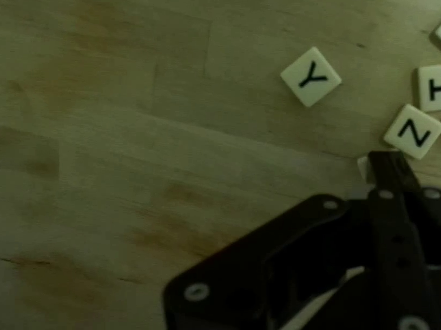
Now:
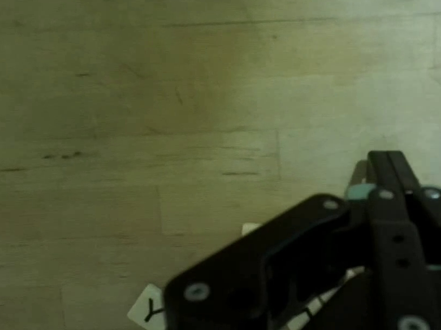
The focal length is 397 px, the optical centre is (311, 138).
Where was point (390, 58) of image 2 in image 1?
out of view
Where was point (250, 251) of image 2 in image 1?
on the gripper
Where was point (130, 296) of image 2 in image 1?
[286, 56]
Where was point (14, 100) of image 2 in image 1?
out of view
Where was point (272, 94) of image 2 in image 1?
out of view
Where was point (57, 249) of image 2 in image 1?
out of view
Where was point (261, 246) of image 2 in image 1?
on the gripper
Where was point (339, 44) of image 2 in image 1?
out of view
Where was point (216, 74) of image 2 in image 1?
out of view
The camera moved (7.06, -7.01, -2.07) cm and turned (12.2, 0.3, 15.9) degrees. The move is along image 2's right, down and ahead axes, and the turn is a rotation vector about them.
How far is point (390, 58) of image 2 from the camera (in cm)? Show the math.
In image 1: out of view, so can't triangulate
Depth by eye ≈ 17.1 cm
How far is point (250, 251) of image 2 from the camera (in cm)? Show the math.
In image 1: it moves with the camera, so can't triangulate
Depth by eye ≈ 9.8 cm
